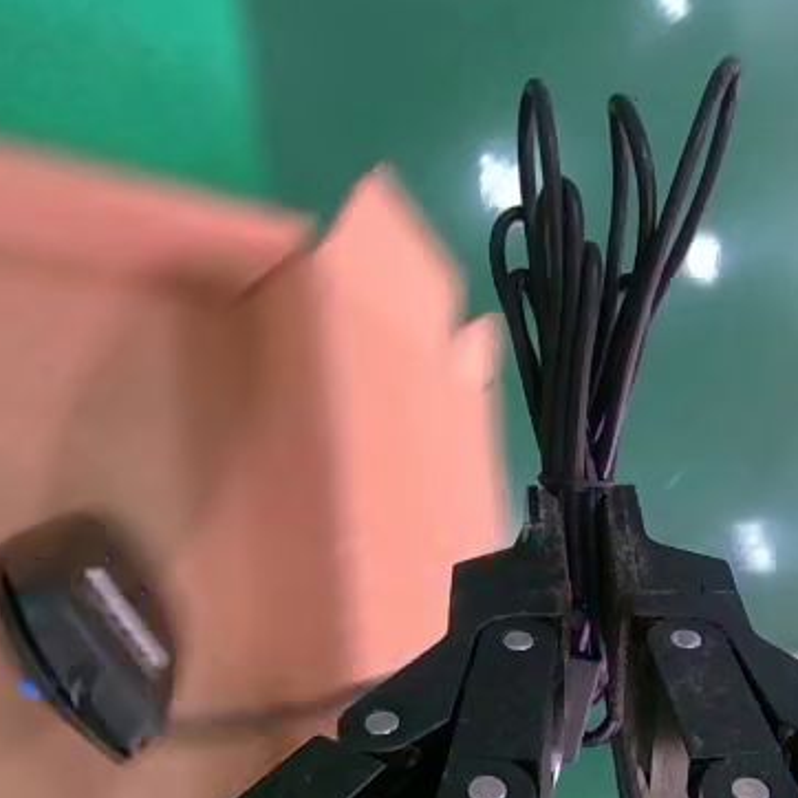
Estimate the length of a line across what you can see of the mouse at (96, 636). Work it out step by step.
Physical size ≈ 5.1 cm
Edges: (20, 664), (169, 610)
Size in pixels = sqrt((169 - 20)^2 + (664 - 610)^2) = 158 px
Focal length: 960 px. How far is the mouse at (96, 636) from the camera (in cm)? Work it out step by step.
Depth = focal length * physical size / size in pixels = 960 * 5.1 / 158 = 31.0 cm
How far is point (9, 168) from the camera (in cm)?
30.9
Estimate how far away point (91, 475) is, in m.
0.345
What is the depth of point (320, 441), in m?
0.406
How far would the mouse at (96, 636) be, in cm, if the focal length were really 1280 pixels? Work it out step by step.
Depth = focal length * physical size / size in pixels = 1280 * 5.1 / 158 = 41.3 cm
